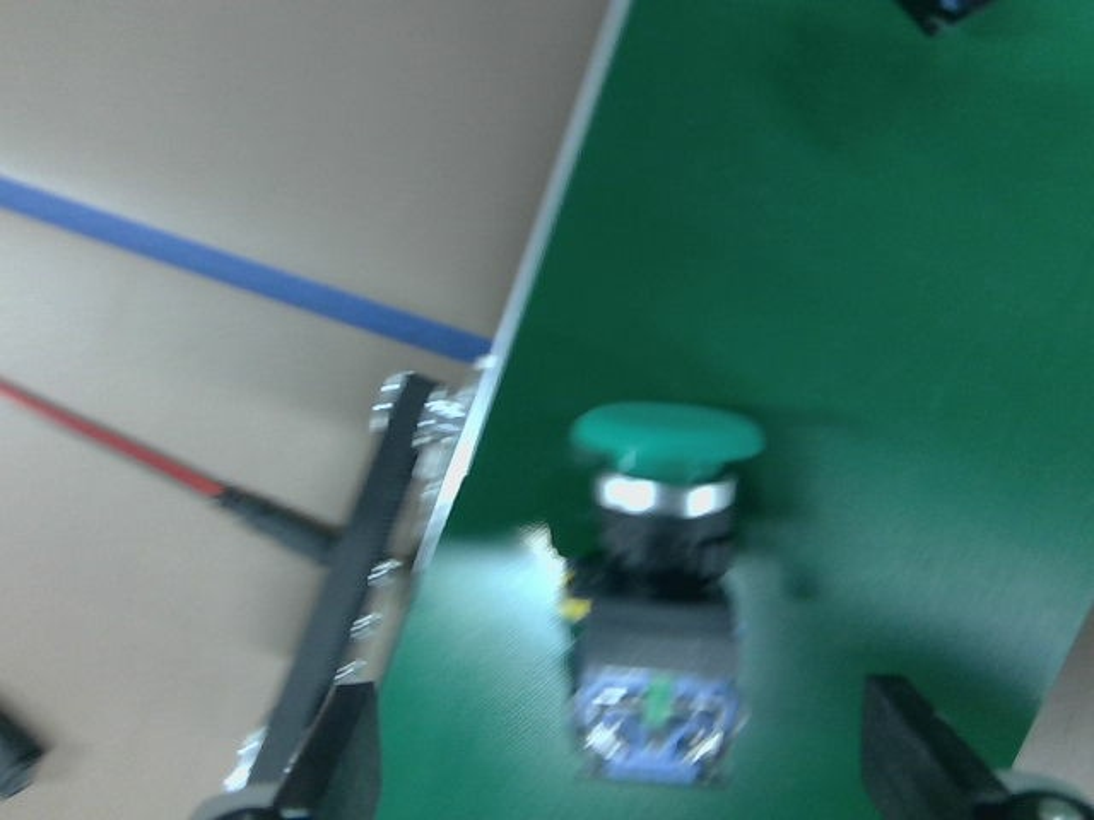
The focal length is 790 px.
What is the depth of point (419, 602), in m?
0.19
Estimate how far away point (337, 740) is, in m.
0.12
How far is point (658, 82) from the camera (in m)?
0.18
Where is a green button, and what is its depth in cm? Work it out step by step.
Position in the image: (652, 439)
Opposite edges: (571, 433), (760, 452)
Size in pixels = sqrt((760 - 571)^2 + (452 - 433)^2) = 190 px
Real size ≈ 4.4 cm
Distance = focal length * real size / size in pixels = 790 * 4.4 / 190 = 18.3 cm
